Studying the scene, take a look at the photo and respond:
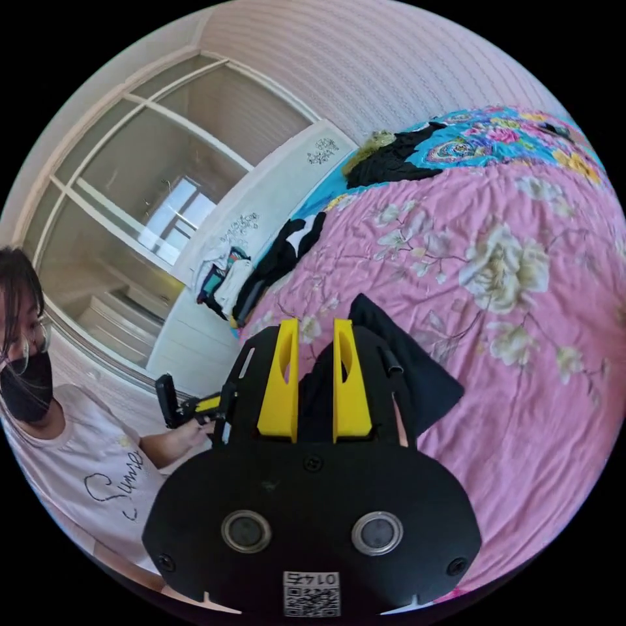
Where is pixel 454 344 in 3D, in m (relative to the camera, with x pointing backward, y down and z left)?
(-0.220, 0.036, -0.204)

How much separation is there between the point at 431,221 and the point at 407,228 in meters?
0.064

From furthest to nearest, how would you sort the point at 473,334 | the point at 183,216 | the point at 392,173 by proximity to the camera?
the point at 183,216 → the point at 392,173 → the point at 473,334

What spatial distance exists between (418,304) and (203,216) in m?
1.560

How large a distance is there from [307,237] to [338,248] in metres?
0.221

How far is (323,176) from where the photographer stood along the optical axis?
127.9cm

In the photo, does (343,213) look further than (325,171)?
No

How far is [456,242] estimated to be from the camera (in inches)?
11.20

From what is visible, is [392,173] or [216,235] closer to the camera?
[392,173]

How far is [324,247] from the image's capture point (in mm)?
646

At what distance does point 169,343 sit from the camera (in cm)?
121.6

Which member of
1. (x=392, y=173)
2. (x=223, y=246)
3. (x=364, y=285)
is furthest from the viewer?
(x=223, y=246)

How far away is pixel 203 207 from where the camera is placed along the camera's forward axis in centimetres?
112.9

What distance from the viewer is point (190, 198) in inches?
41.87

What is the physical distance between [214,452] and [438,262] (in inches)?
16.08

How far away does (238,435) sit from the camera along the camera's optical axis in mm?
55

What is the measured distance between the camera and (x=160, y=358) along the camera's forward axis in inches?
46.84

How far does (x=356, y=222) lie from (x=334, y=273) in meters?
0.226

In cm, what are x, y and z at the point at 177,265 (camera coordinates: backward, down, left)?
(-102.0, -37.2, 94.6)

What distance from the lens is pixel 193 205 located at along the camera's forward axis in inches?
42.92

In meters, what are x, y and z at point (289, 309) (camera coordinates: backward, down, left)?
(-0.591, -0.034, 0.082)

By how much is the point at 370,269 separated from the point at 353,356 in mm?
385

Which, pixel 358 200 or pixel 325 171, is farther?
pixel 325 171
